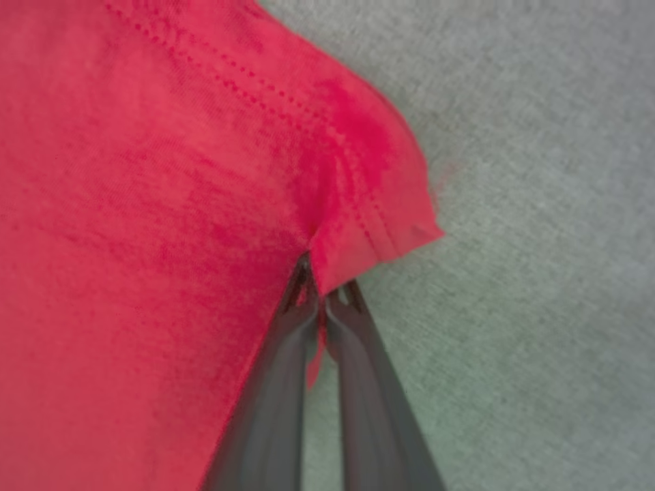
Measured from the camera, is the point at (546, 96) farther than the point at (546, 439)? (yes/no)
no
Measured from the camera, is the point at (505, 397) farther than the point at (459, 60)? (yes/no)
yes
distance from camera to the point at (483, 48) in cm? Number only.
8
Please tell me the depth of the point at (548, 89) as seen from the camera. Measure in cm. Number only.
8
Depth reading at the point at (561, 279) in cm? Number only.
9
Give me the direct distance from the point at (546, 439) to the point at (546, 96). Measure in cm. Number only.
10
